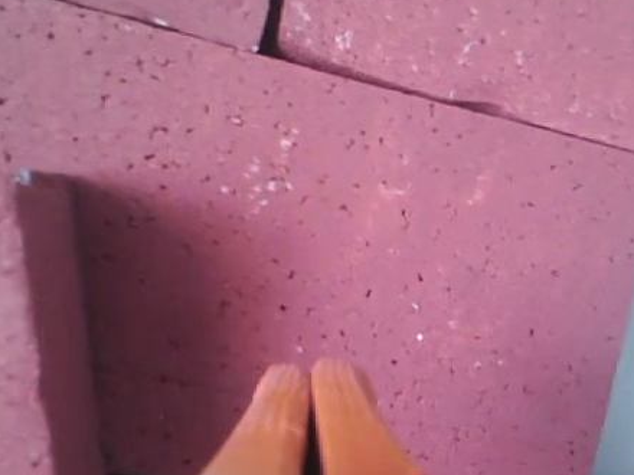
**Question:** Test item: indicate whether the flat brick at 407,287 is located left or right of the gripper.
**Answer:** right

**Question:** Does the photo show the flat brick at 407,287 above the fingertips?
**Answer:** Yes.

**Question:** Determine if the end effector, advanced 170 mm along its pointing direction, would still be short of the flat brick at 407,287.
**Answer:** No.

